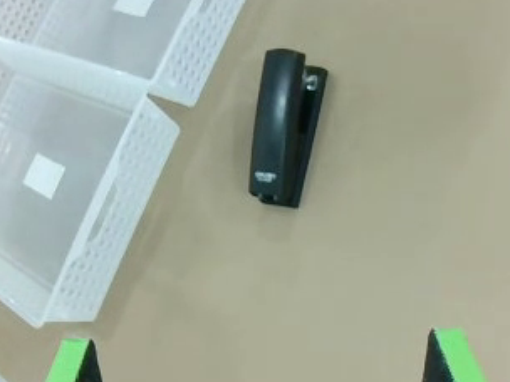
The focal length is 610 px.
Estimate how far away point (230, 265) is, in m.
0.485
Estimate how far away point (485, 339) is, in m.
0.385
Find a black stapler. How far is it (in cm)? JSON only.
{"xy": [292, 87], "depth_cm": 44.8}
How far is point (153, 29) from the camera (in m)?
0.595
